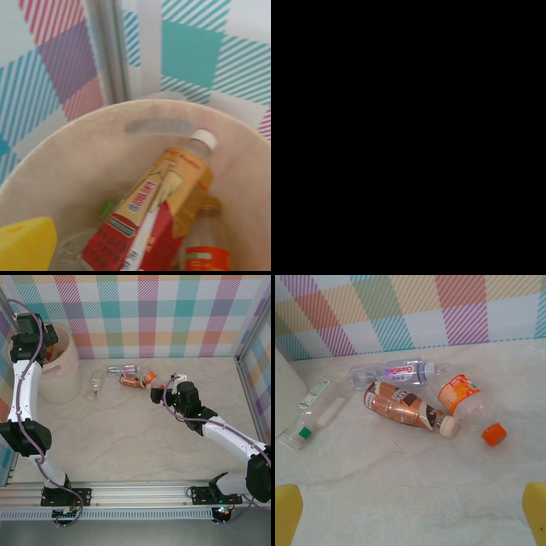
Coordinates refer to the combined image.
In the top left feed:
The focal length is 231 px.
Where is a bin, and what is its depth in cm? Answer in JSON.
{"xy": [72, 158], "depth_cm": 25.3}
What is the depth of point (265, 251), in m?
0.246
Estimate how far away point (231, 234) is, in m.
0.316
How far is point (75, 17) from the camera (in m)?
0.291
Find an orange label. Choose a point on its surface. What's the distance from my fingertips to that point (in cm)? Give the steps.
Where the fingertips would meet: pixel (170, 228), depth ≈ 9.3 cm
Orange label: pixel (204, 252), depth ≈ 27.8 cm
Forward = object depth - fingertip depth = 27.8 - 9.3 = 18.5 cm
Right of the fingertips ≈ 4.3 cm
Down from the fingertips ≈ 10.0 cm
Straight-line distance = √(forward² + right² + down²) = √(18.5² + 4.3² + 10.0²) = 21.5 cm
